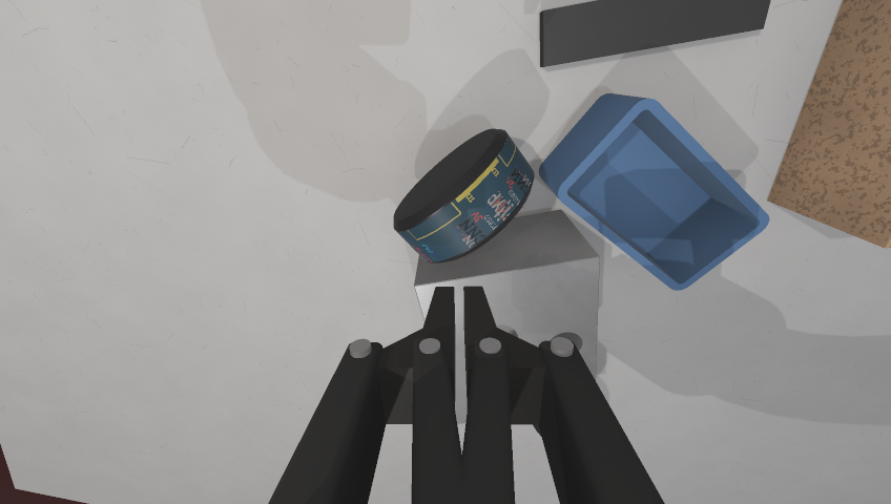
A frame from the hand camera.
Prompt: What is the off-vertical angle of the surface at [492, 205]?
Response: Roughly 66 deg

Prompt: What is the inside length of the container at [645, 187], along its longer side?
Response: Roughly 11 cm

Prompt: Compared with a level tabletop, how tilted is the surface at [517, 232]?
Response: Roughly 90 deg

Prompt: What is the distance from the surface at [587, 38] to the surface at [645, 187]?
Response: Roughly 11 cm

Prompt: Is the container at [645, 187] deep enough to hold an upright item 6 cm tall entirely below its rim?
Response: No

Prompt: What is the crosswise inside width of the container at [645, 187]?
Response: Roughly 6 cm

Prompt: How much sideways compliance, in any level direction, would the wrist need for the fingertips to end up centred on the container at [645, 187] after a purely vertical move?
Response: Roughly 13 cm

